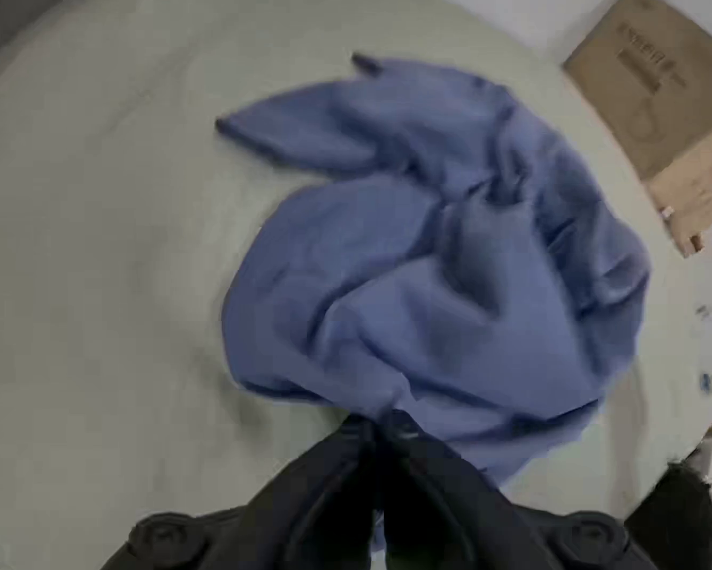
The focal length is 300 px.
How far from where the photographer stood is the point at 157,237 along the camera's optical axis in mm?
143

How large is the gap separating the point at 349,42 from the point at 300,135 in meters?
0.201

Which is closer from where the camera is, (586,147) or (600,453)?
(600,453)

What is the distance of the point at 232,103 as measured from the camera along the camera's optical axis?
0.195 meters

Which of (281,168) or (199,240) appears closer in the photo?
(199,240)

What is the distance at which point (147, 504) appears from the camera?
3.73 inches

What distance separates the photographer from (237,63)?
8.57 inches

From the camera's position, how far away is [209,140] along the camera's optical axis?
0.176 metres

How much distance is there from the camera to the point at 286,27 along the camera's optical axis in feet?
0.887

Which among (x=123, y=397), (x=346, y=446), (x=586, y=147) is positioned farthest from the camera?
(x=586, y=147)

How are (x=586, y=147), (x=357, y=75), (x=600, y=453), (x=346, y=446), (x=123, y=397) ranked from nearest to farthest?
(x=346, y=446)
(x=123, y=397)
(x=600, y=453)
(x=357, y=75)
(x=586, y=147)

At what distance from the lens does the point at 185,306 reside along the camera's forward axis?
138 mm

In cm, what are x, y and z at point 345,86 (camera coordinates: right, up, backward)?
(-1.2, 17.2, -22.9)

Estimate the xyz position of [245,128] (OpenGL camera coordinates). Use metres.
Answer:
(-0.078, 0.108, -0.186)

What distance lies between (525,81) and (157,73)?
0.615 meters

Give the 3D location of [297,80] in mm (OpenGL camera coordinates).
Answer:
(-54, 178, -226)

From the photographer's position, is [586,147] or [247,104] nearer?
[247,104]

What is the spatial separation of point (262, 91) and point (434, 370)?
0.788 feet

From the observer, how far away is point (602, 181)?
15.03 inches

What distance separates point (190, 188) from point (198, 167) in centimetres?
1.8

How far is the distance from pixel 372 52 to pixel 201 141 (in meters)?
0.244

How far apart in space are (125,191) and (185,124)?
0.067 metres

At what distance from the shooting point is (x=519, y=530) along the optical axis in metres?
0.042
